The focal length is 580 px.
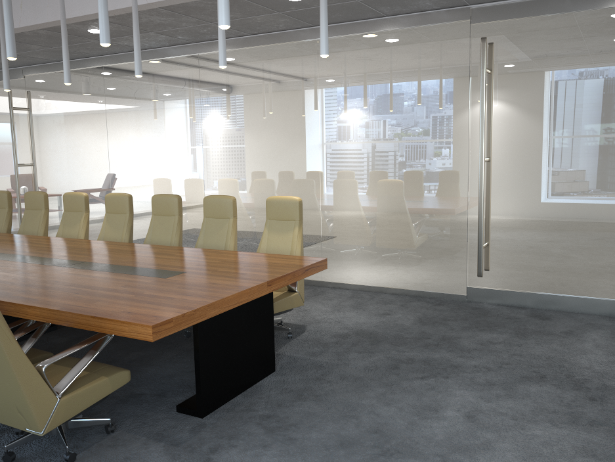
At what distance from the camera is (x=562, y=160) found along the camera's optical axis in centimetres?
650

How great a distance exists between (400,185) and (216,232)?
2420 mm

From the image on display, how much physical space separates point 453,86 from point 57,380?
17.5 feet

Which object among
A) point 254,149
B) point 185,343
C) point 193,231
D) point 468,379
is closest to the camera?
point 468,379

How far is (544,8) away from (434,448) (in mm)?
4977

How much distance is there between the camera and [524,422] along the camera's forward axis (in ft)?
13.2

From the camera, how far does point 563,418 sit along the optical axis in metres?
4.08

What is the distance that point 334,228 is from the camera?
312 inches

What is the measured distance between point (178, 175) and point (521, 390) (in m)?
6.24

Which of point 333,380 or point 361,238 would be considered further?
point 361,238

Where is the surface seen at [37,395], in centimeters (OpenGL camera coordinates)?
(-157, -95, -337)

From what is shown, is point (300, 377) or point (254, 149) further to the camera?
point (254, 149)

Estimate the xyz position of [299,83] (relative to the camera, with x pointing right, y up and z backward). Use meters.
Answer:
(-0.11, 2.00, -7.89)

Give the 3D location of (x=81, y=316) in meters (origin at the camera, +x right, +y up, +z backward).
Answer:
(-1.43, -0.54, -3.69)

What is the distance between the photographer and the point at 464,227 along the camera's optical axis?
7.08 metres

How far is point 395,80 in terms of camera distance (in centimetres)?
725

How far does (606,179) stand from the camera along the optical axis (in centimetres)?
632

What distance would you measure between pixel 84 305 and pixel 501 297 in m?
4.93

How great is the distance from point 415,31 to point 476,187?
204 cm

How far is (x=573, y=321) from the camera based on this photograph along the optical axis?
6292mm

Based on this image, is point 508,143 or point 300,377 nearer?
point 300,377

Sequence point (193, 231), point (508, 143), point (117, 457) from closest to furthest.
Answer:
point (117, 457)
point (508, 143)
point (193, 231)

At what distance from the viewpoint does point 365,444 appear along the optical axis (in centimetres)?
378
